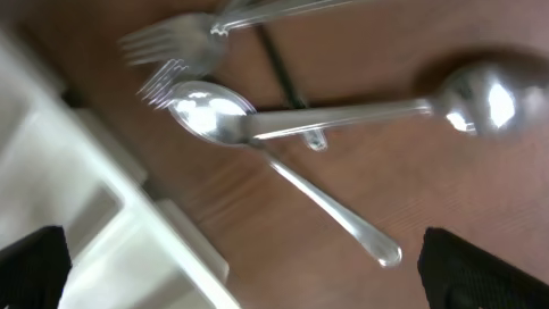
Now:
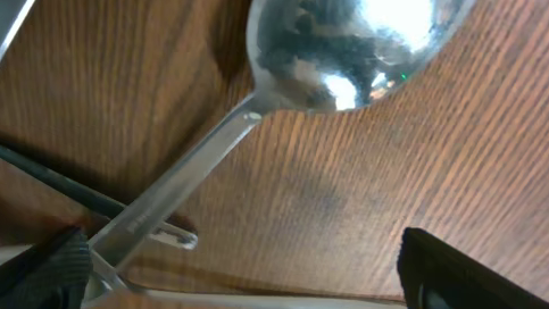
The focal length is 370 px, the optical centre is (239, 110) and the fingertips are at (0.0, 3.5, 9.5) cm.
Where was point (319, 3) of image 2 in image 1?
[478, 90]
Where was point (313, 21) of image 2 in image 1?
[473, 93]
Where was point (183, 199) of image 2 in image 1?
[338, 123]
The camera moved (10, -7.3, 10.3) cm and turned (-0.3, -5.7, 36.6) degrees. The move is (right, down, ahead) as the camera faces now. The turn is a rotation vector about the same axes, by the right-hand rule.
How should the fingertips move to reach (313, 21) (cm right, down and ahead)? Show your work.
Same point in image 1: (473, 93)
Lens distortion: small
With the camera's turn undone = (473, 93) rotated by (0.3, 5.7, -36.6) degrees = (464, -67)
Disparity in x = 464 - 313 = 151 px
Pixels from centre = 464 - 239 = 225 px
Depth = (focal length * move right - pixels from centre * move ahead) / disparity = (370 * 10 - 225 * 10.3) / 151 = (3700 - 2317.5) / 151 = 1382.5 / 151 = 9.2 cm
Right of the camera = (x - centre x) * depth / focal length = (313 - 239) * 9.2 / 370 = 1.8 cm
Down from the camera = (y - centre y) * depth / focal length = (21 - 110) * 9.2 / 370 = -2.2 cm
From the fingertips = (right, down, depth) - fingertips = (1.8, -2.2, 9.2) - (0.0, 3.5, 9.5) = (1.8, -5.7, -0.3) cm
Would closing now pinch that exact spot? no
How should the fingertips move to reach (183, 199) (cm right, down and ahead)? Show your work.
Same point in image 1: (338, 123)
Lens distortion: small
With the camera's turn undone = (338, 123) rotated by (0.3, 5.7, -36.6) degrees = (363, 46)
Disparity in x = 363 - 183 = 180 px
Pixels from centre = 363 - 239 = 124 px
Depth = (focal length * move right - pixels from centre * move ahead) / disparity = (370 * 10 - 124 * 10.3) / 180 = (3700 - 1277.2) / 180 = 2422.8 / 180 = 13.5 cm
Right of the camera = (x - centre x) * depth / focal length = (183 - 239) * 13.5 / 370 = -2.0 cm
Down from the camera = (y - centre y) * depth / focal length = (199 - 110) * 13.5 / 370 = 3.2 cm
From the fingertips = (right, down, depth) - fingertips = (-2.0, 3.2, 13.5) - (0.0, 3.5, 9.5) = (-2.0, -0.3, 4.0) cm
Would closing now pinch that exact spot? no
